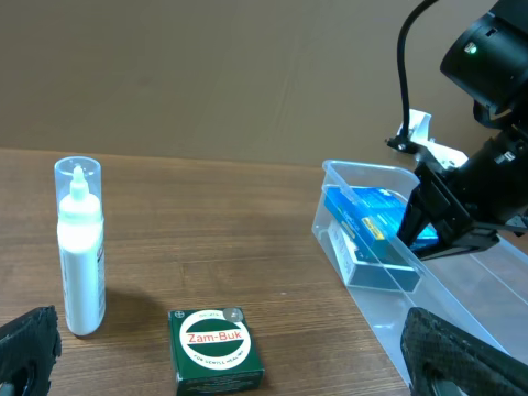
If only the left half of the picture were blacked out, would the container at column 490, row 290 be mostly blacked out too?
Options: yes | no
no

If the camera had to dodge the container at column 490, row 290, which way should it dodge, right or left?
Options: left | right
left

